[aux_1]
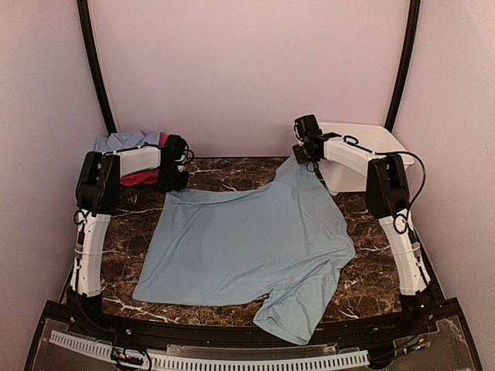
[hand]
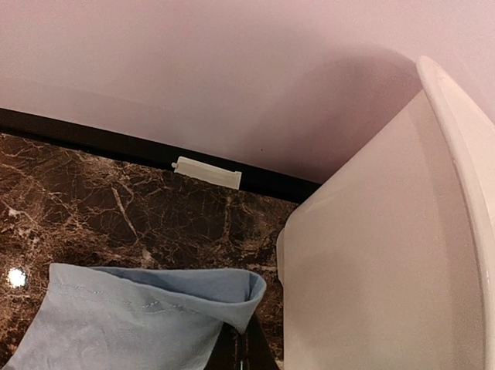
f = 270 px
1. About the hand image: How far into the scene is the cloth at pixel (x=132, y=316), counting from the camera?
Roughly 14.8 cm
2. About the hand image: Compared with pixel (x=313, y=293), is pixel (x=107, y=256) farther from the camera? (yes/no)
Yes
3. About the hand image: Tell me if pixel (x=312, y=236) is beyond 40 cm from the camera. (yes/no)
No
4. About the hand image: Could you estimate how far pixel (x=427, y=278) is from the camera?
Roughly 7.1 cm
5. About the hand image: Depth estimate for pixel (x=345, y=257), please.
Roughly 12.5 cm
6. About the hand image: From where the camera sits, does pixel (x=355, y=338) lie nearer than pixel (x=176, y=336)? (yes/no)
Yes
